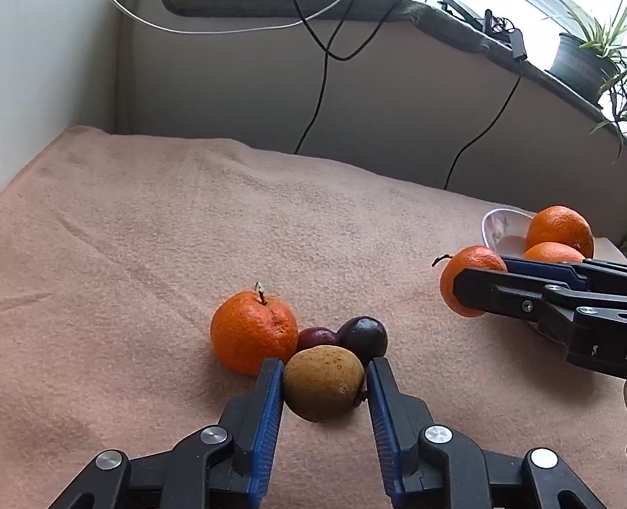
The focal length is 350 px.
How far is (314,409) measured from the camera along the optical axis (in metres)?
0.104

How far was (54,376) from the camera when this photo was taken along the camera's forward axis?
0.411 feet

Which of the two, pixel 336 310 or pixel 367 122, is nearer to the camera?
pixel 336 310

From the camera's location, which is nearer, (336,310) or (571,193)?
(336,310)

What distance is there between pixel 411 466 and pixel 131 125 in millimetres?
505

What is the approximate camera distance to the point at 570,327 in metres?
0.094

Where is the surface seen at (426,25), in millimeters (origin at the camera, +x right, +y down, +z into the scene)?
(141, -297, 368)

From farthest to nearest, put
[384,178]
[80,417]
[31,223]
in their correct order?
[384,178]
[31,223]
[80,417]

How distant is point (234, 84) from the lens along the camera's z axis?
1.321 ft

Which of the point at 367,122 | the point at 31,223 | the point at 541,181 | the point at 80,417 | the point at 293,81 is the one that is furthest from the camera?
the point at 541,181

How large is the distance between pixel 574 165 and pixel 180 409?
72.9 centimetres

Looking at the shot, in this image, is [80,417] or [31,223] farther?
[31,223]

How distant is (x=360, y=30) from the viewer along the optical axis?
0.370m

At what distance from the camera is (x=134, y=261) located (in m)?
0.192

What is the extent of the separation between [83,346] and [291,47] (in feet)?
1.270

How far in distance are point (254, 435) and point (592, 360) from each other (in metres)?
0.104

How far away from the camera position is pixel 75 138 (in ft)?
0.880

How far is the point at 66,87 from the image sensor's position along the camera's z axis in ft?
0.842

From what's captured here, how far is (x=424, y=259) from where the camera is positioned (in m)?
0.264

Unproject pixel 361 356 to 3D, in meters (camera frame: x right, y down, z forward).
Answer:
(0.024, 0.051, 0.170)

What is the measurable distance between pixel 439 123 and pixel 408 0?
0.183m

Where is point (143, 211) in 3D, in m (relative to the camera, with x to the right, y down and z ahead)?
(-0.117, -0.031, 0.224)

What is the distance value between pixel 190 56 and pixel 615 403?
22.67 inches
